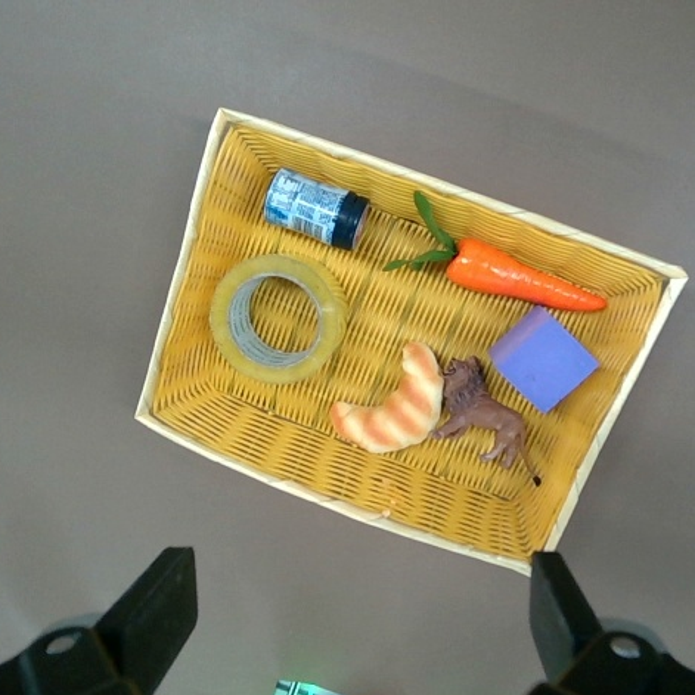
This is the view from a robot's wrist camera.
range to the jar @ <315, 208> from gripper tips (inches): 13.9
range to the tape @ <281, 317> from gripper tips (inches): 15.7
range to the croissant @ <396, 406> from gripper tips (inches): 13.7
